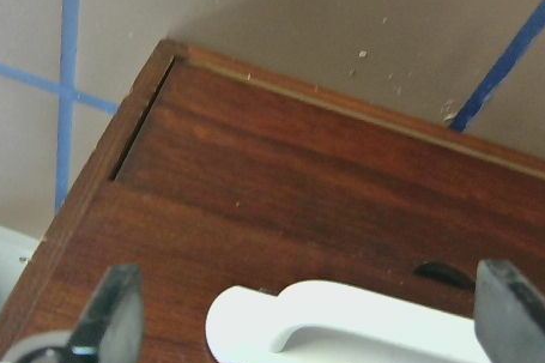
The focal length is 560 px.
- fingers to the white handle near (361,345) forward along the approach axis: 0.03 m
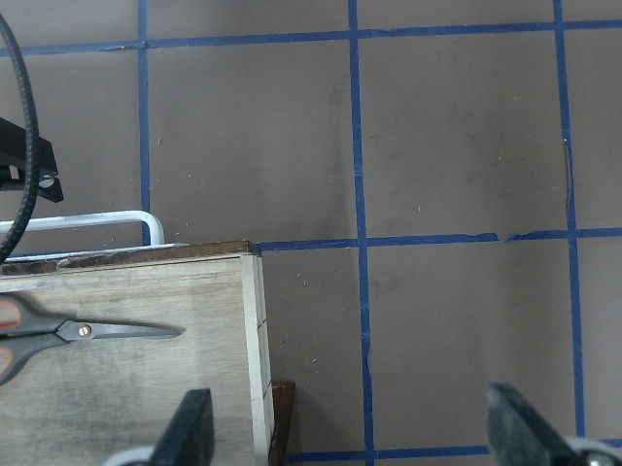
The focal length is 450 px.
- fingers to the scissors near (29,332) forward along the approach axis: 0.17 m
